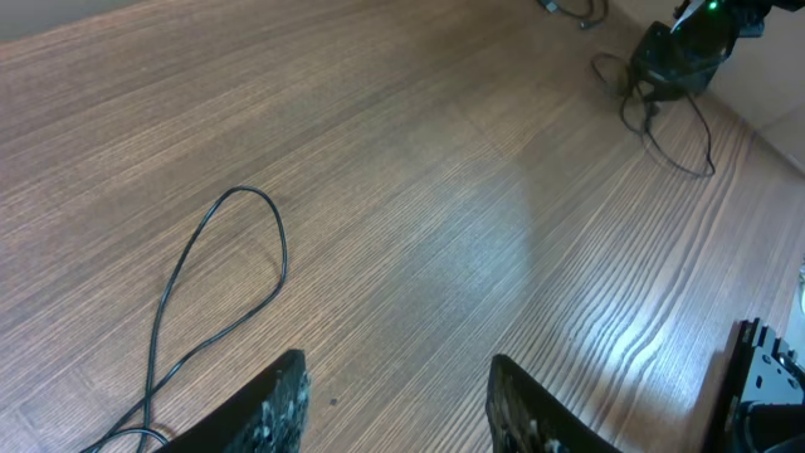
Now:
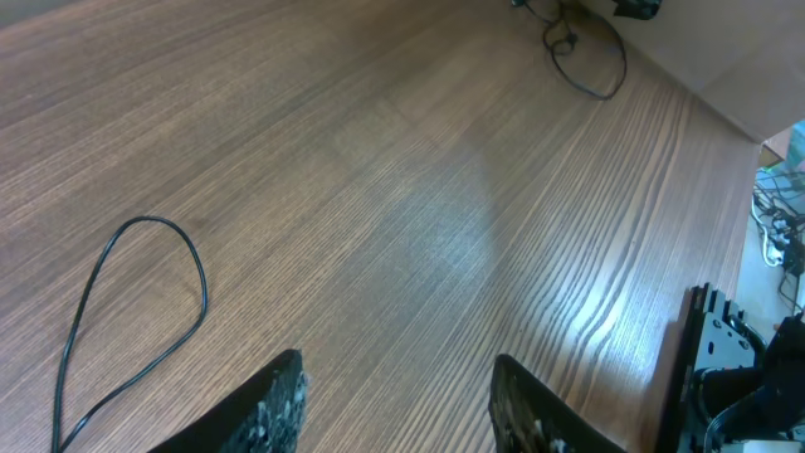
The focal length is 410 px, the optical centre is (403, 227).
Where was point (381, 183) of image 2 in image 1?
[448, 182]
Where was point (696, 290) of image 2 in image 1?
[744, 323]
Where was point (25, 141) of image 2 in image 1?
[139, 109]
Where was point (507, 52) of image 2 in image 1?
[572, 71]
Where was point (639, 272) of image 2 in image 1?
[688, 298]
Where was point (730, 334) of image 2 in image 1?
[779, 371]
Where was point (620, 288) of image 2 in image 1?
[668, 312]
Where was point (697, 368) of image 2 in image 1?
[744, 399]
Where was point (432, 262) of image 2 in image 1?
[490, 263]
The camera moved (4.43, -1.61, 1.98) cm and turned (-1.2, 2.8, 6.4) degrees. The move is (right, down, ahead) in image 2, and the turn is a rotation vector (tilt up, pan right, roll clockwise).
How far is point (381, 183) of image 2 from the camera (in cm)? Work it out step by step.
Match in image 1: (448, 182)
Lens distortion: small
Without the rotation = (448, 182) rotated by (1.2, -2.8, -6.4) degrees = (422, 170)
Shift in x = 422 - 381 = 41 px
Pixels from centre = 422 - 403 = 19 px
Depth = (focal length * move right - pixels from centre * move ahead) / shift = (410 * 4.43 - 19 * 1.98) / 41 = (1816.3 - 37.62) / 41 = 1778.68 / 41 = 43.4 cm
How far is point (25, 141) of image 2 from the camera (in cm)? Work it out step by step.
Match in image 1: (139, 109)
Lens distortion: small
Without the rotation = (139, 109) rotated by (1.2, -2.8, -6.4) degrees = (95, 128)
Shift in x = 95 - 25 = 70 px
Pixels from centre = 95 - 403 = -308 px
Depth = (focal length * move right - pixels from centre * move ahead) / shift = (410 * 4.43 - (-308) * 1.98) / 70 = (1816.3 - (-609.84)) / 70 = 2426.14 / 70 = 34.7 cm
